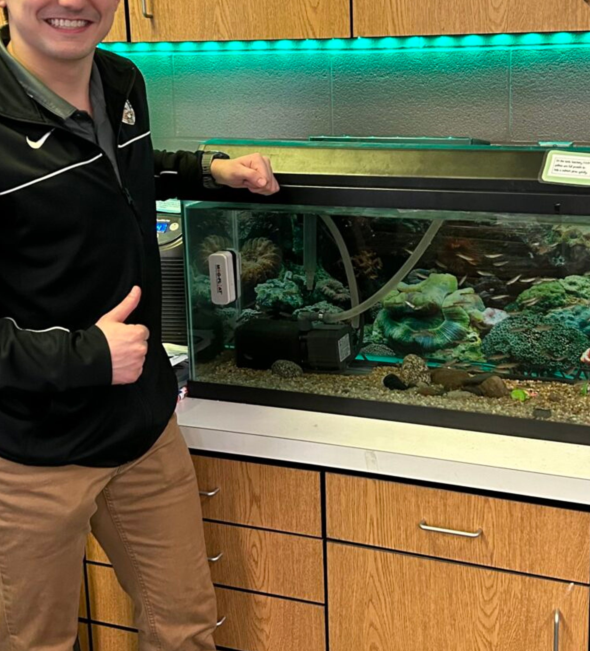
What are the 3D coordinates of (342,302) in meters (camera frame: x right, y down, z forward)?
(0.09, -0.05, 1.98)

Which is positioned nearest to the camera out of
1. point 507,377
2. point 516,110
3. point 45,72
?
point 45,72

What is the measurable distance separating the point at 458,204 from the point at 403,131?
0.66 metres

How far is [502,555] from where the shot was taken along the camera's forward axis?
1.74 meters

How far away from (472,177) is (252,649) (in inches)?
40.1

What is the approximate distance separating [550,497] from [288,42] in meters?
1.23

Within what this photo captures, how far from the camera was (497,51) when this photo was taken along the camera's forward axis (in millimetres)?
2243

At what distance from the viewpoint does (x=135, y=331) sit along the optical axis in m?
1.55

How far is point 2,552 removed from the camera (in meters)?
1.66

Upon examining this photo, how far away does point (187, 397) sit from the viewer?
211 centimetres

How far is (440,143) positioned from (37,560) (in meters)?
1.09

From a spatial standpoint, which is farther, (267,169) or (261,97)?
(261,97)

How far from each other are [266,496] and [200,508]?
0.13 meters

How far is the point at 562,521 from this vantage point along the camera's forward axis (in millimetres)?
1683

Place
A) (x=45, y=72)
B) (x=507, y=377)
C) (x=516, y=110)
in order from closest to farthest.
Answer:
(x=45, y=72) < (x=507, y=377) < (x=516, y=110)

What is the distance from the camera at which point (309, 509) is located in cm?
189

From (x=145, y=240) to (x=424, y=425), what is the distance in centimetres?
63

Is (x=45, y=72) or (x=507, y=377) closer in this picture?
(x=45, y=72)

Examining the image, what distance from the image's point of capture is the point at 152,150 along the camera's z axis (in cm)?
187

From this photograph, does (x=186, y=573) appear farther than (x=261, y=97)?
No

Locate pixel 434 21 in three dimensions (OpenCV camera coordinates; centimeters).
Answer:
(27, -59, 195)

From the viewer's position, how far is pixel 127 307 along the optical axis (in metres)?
1.59

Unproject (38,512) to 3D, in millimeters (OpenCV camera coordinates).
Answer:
(-416, 303, 1642)
